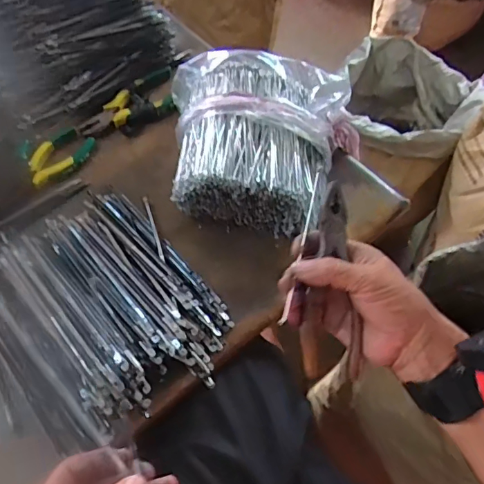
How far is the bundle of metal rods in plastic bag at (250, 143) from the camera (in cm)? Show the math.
Opposite edges: (262, 51), (262, 230)
Real size ≈ 21.0 cm
Apparent size = 230 - 51 = 179 px
Focal length ≈ 470 px
Distance from the camera = focal length × real size / apparent size = 470 × 21.0 / 179 = 55.1 cm
